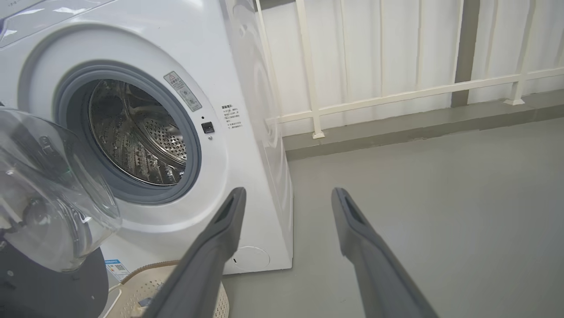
Question: Estimate the distance from the camera to the surface at <51, 207>. Tell me briefly.
Answer: Estimated at 11.0 inches.

Question: distance camera the surface at <177, 83>
Tell me briefly.
Answer: 15.6 inches.

Question: Check whether the distance from the camera to the surface at <412, 267> is below 49 inches.
Answer: Yes

Question: How much distance separates the camera from the surface at <209, 144>? Tell me briefly.
Answer: About 17.7 inches from the camera.

Question: whether the surface at <146, 205> is farther from the viewer than the surface at <517, 187>
Answer: No

Question: What's the camera depth reading for the surface at <457, 89>? Tell me briefly.
Answer: About 42.2 inches from the camera.

Question: Estimate the true distance between the surface at <412, 267> and the surface at <177, 83>. Tell me briefly.
Answer: Roughly 26.7 inches.

